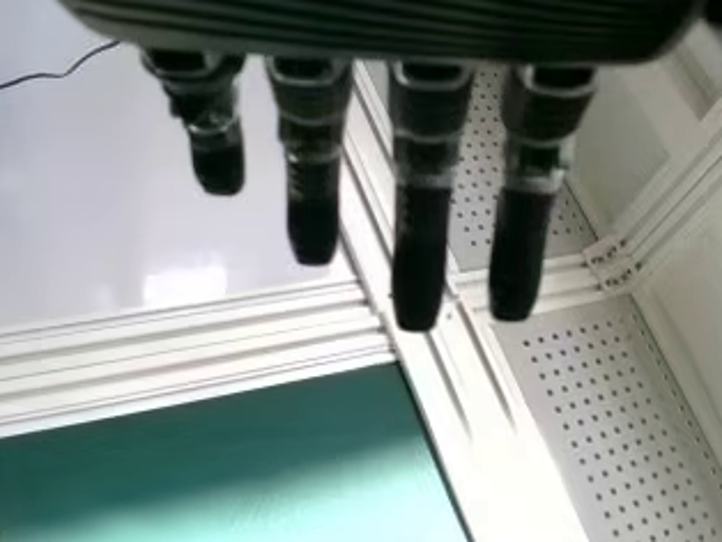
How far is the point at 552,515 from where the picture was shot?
2.696ft

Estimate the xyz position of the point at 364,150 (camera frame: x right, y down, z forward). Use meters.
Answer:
(0.004, -0.136, 1.011)

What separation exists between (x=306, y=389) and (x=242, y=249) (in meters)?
0.17

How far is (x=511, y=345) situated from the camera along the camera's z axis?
0.93m

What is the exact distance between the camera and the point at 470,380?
2.908 ft

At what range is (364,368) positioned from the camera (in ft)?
2.89

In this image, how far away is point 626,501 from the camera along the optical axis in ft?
2.87

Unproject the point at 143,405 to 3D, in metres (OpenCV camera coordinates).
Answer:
(-0.196, 0.122, 0.796)

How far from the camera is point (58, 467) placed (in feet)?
2.43

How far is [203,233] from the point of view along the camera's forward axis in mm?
918

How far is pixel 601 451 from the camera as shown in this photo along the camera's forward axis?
2.942 ft

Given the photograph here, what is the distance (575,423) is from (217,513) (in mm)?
378

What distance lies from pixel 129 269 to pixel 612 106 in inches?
21.91

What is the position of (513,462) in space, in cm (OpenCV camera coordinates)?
(14.6, 18.5, 84.5)

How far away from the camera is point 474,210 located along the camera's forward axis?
1.02 m

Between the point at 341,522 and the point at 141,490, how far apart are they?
17.9 cm
